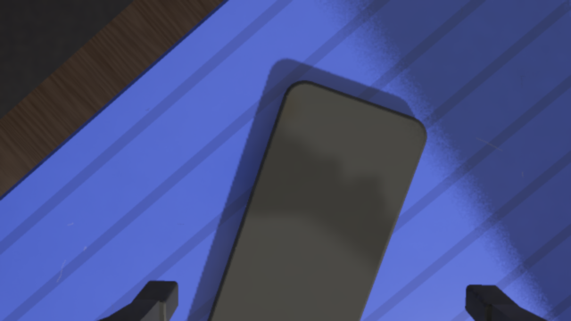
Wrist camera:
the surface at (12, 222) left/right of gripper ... left
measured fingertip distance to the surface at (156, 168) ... 11.4 cm
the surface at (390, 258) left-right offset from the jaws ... 4.0 cm right
